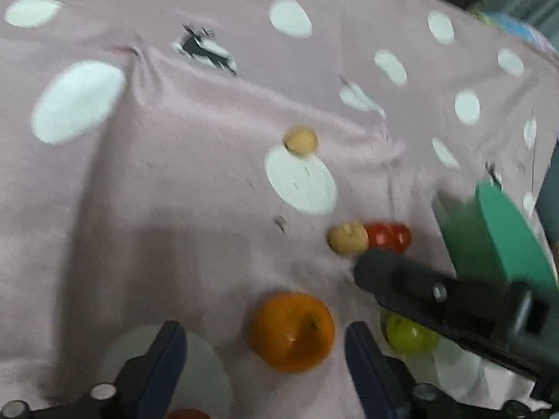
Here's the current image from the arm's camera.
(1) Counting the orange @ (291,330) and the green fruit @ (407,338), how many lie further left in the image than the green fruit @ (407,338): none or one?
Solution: one
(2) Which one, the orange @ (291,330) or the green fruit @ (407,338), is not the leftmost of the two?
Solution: the green fruit
